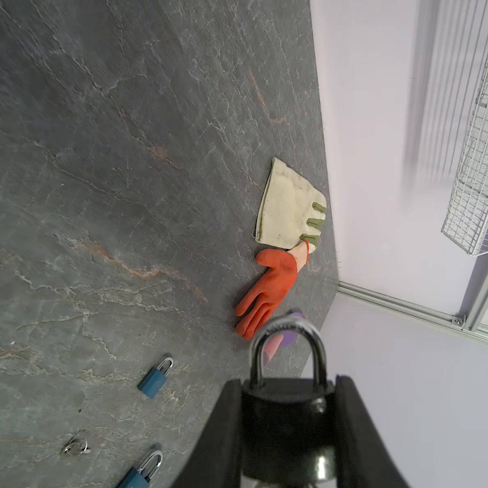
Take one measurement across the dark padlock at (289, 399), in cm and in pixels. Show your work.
Actual size ≈ 2.8 cm
Endpoints: (242, 401), (333, 399)
Size in the image = √((333 - 242)² + (401 - 399)²) = 91 px
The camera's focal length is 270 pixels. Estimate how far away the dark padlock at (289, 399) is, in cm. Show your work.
Depth = focal length · actual size / size in the image = 270 · 2.8 / 91 = 8.3 cm
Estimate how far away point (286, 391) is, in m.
0.09
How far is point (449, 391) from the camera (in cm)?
72.7
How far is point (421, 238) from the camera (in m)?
0.70
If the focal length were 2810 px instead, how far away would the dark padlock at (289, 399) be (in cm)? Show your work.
Depth = focal length · actual size / size in the image = 2810 · 2.8 / 91 = 86.5 cm
